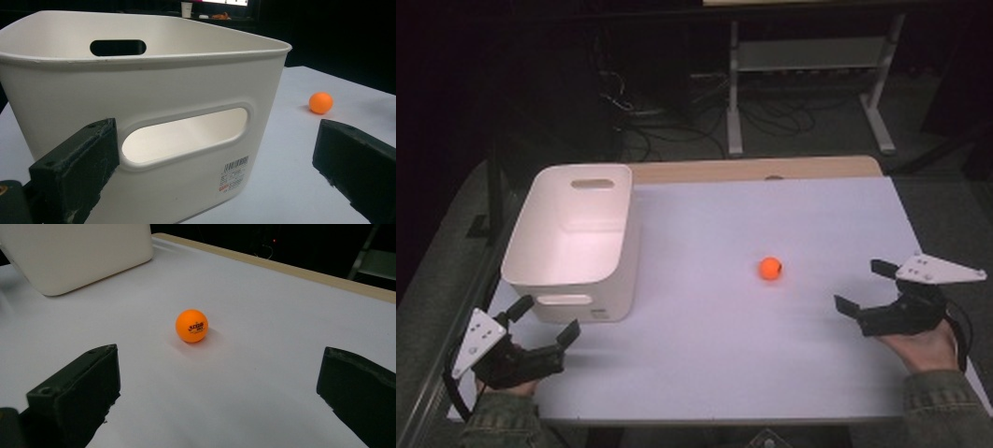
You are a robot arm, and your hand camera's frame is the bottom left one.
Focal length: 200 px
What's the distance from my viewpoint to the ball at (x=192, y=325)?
approx. 9.0 in
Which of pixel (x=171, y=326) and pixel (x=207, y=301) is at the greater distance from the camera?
pixel (x=207, y=301)
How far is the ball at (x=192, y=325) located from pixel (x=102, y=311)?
approx. 6.6 in
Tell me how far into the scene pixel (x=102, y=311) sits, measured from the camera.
approx. 12.4 in
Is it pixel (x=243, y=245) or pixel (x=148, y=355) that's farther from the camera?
pixel (x=243, y=245)
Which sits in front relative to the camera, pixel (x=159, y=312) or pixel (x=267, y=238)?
pixel (x=159, y=312)
